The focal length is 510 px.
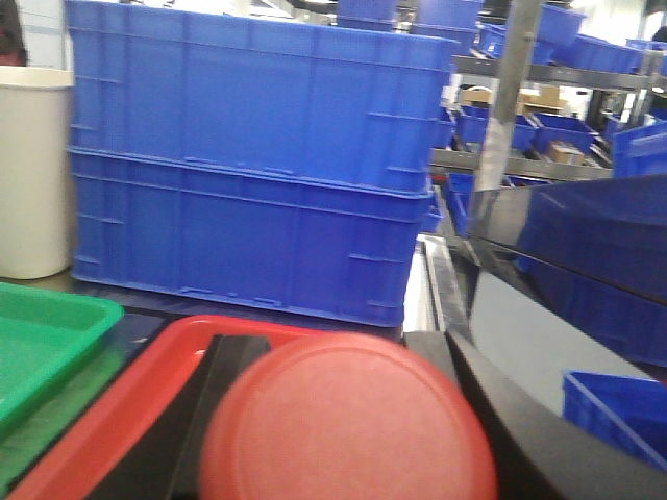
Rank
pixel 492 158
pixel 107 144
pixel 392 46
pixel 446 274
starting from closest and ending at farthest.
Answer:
pixel 392 46 → pixel 107 144 → pixel 446 274 → pixel 492 158

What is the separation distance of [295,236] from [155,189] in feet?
0.56

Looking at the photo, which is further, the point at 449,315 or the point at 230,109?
the point at 449,315

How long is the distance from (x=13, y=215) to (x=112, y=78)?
200mm

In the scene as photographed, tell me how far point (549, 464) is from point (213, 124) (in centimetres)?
54.6

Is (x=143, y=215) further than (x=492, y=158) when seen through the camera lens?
No

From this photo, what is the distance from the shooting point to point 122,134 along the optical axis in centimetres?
58.3

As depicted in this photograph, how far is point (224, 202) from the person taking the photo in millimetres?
588

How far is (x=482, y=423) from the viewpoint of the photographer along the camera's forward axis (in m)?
0.09

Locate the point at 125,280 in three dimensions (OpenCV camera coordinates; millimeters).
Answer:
(-254, 59, 630)

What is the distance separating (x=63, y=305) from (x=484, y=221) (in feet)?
1.78

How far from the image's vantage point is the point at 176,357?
1.581ft

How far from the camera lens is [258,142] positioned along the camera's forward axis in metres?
0.57

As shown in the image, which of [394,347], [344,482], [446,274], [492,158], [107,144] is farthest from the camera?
[492,158]

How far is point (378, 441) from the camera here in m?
0.07

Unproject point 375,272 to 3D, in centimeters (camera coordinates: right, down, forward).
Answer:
(4.8, 4.5, 58.6)

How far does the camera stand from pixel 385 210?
56.6 centimetres

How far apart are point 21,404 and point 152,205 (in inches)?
10.77

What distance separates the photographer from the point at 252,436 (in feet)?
0.23

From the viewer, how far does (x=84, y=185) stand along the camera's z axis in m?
0.60

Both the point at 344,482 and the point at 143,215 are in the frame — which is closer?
the point at 344,482

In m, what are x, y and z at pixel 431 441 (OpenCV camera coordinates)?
(0.014, 0.029, 0.073)

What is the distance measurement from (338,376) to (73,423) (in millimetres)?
405
